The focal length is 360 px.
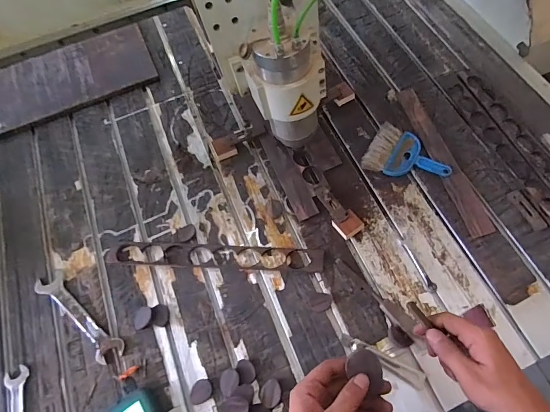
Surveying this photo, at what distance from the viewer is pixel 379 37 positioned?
994 mm

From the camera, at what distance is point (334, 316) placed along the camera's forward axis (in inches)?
26.68

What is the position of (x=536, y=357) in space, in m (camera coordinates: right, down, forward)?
(0.471, 0.274, 0.584)

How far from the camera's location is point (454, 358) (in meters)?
0.342

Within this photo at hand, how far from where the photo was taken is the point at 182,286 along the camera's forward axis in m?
0.760

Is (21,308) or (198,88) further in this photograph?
(198,88)

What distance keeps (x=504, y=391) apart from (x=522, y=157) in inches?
25.03

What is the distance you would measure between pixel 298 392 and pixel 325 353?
33.0cm

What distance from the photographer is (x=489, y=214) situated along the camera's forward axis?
0.703 m

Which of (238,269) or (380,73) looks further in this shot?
(380,73)

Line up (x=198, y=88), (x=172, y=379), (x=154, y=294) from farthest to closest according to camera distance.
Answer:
(x=198, y=88), (x=154, y=294), (x=172, y=379)

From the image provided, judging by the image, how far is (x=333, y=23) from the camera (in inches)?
40.73

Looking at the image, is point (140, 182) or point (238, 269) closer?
point (238, 269)

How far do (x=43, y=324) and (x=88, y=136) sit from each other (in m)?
0.468

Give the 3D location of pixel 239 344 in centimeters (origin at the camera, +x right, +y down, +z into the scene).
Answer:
(-6.3, 26.4, 68.6)

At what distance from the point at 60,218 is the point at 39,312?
0.692ft

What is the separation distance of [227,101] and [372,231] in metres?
0.513

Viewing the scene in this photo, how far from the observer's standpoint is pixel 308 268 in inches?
28.66

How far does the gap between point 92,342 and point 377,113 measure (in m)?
0.799

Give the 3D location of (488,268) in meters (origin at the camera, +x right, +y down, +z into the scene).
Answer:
(0.426, 0.125, 0.660)

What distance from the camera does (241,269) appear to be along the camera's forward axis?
2.468 feet

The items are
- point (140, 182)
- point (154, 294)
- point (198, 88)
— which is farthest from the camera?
point (198, 88)

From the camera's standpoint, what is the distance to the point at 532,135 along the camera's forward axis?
0.768m
